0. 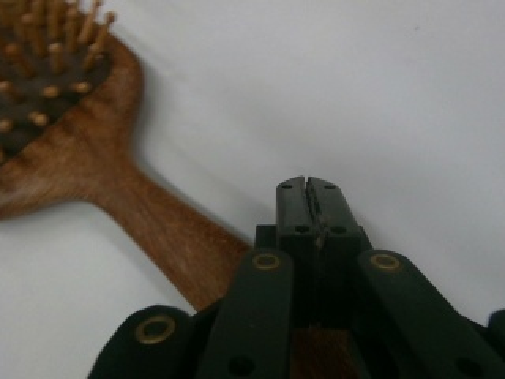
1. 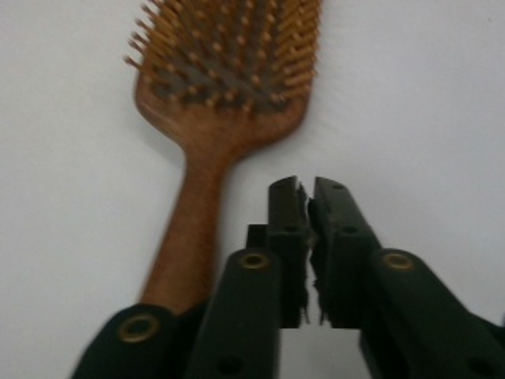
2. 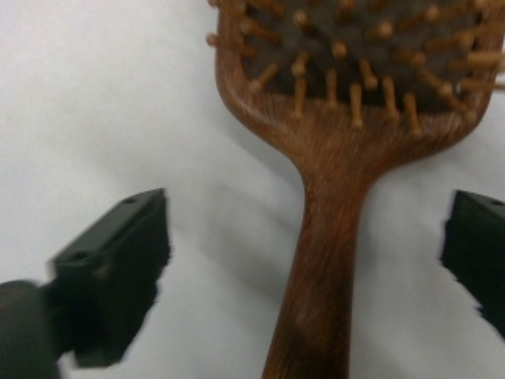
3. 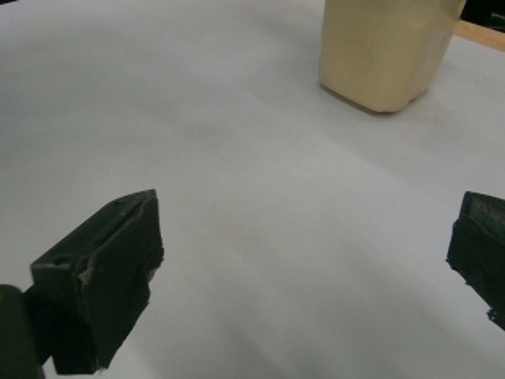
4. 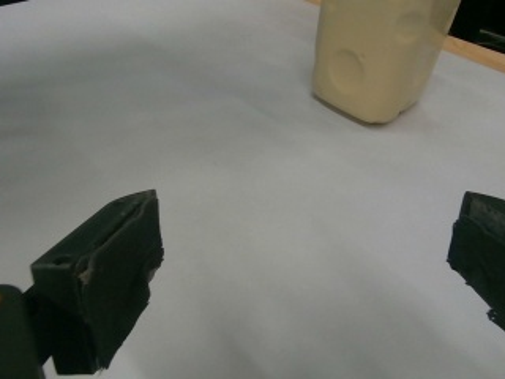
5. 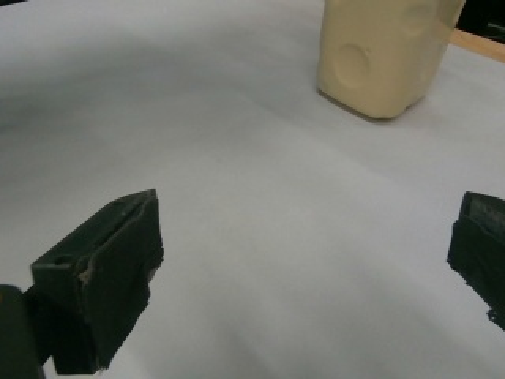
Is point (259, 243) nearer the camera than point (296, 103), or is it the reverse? That would be point (259, 243).
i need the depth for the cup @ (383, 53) Estimated at 230 mm.
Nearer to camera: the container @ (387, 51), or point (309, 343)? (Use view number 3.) Should be point (309, 343).
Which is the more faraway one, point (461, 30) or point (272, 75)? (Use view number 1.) That's point (461, 30).
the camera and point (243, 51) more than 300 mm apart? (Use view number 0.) No
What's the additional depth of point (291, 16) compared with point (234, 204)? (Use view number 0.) It's 32 mm deeper.
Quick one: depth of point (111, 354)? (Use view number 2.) The camera is 64 mm from point (111, 354).
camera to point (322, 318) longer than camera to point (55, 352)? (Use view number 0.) No
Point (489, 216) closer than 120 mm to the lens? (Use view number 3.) Yes
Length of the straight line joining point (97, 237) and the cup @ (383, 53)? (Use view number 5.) Roughly 226 mm.
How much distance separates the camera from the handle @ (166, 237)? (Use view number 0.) 95 mm from the camera.
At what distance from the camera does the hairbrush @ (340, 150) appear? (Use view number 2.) Close to 96 mm.
